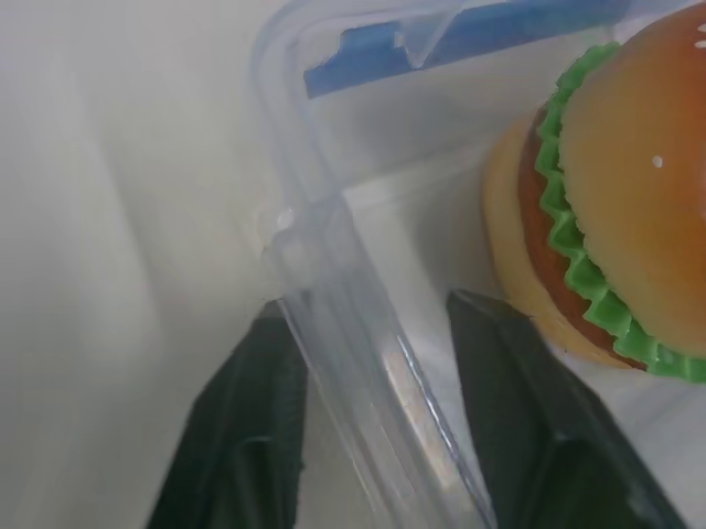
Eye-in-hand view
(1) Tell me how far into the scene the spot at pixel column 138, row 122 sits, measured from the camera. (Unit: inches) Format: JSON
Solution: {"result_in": 4.7}
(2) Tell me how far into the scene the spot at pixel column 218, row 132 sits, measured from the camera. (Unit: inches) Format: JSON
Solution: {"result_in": 4.9}
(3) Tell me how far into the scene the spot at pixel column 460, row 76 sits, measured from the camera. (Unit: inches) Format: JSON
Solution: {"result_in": 6.0}
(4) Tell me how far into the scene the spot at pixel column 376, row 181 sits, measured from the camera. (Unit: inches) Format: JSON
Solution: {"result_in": 5.4}
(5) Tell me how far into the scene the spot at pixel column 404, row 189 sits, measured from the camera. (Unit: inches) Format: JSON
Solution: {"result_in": 5.5}
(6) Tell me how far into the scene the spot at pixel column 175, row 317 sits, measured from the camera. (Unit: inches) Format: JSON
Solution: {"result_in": 4.3}
